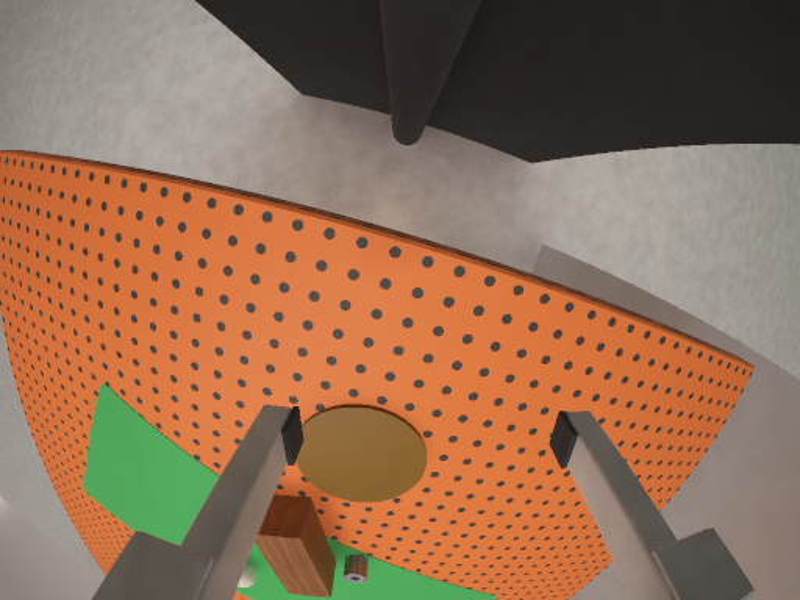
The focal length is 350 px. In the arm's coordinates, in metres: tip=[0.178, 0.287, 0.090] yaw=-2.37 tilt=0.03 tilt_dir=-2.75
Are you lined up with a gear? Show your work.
Gear: pixel (355, 567)
Spot straight below the gripper: (417, 327)
Offset right in the picture ≈ -0.042 m
Offset up in the picture ≈ -0.231 m
Picture right, in the arm's axes = (cos(yaw), sin(yaw)) = (cos(-2.37), sin(-2.37)) = (-0.717, -0.697)
Picture up, in the arm's axes = (-sin(yaw), cos(yaw)) = (0.697, -0.717)
Move = offset right × picture right + offset up × picture up = -0.042 × (-0.717, -0.697) + (-0.231) × (0.697, -0.717) = (-0.131, 0.195) m
Goal = tip + move = (0.178, 0.287) + (-0.131, 0.195) = (0.047, 0.482) m
Distance to move = √((-0.131)² + 0.195²) = 0.235 m
Lined up (within 0.02 m)? 0.235 ≥ 0.02, so no
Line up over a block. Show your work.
Block: pixel (297, 546)
Spot straight below the gripper: (417, 327)
Offset right in the picture ≈ -0.078 m
Offset up in the picture ≈ -0.157 m
Picture right, in the arm's axes = (cos(yaw), sin(yaw)) = (cos(-2.37), sin(-2.37)) = (-0.717, -0.697)
Picture up, in the arm's axes = (-sin(yaw), cos(yaw)) = (0.697, -0.717)
Move = offset right × picture right + offset up × picture up = -0.078 × (-0.717, -0.697) + (-0.157) × (0.697, -0.717) = (-0.054, 0.167) m
Goal = tip + move = (0.178, 0.287) + (-0.054, 0.167) = (0.124, 0.454) m
Distance to move = √((-0.054)² + 0.167²) = 0.176 m
Lined up already (within 0.02 m)? 0.176 ≥ 0.02, so no
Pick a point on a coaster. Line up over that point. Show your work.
Coaster: pixel (361, 453)
Spot straight below the gripper: (417, 327)
Offset right in the picture ≈ -0.032 m
Offset up in the picture ≈ -0.092 m
Picture right, in the arm's axes = (cos(yaw), sin(yaw)) = (cos(-2.37), sin(-2.37)) = (-0.717, -0.697)
Picture up, in the arm's axes = (-sin(yaw), cos(yaw)) = (0.697, -0.717)
Move = offset right × picture right + offset up × picture up = -0.032 × (-0.717, -0.697) + (-0.092) × (0.697, -0.717) = (-0.041, 0.088) m
Goal = tip + move = (0.178, 0.287) + (-0.041, 0.088) = (0.137, 0.375) m
Distance to move = √((-0.041)² + 0.088²) = 0.097 m
Lined up already (within 0.02 m)? 0.097 ≥ 0.02, so no
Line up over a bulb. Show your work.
Bulb: pixel (247, 577)
Spot straight below the gripper: (417, 327)
Offset right in the picture ≈ -0.156 m
Offset up in the picture ≈ -0.275 m
Picture right, in the arm's axes = (cos(yaw), sin(yaw)) = (cos(-2.37), sin(-2.37)) = (-0.717, -0.697)
Picture up, in the arm's axes = (-sin(yaw), cos(yaw)) = (0.697, -0.717)
Move = offset right × picture right + offset up × picture up = -0.156 × (-0.717, -0.697) + (-0.275) × (0.697, -0.717) = (-0.080, 0.306) m
Goal = tip + move = (0.178, 0.287) + (-0.080, 0.306) = (0.098, 0.593) m
Distance to move = √((-0.080)² + 0.306²) = 0.316 m
Lined up already (within 0.02 m)? 0.316 ≥ 0.02, so no
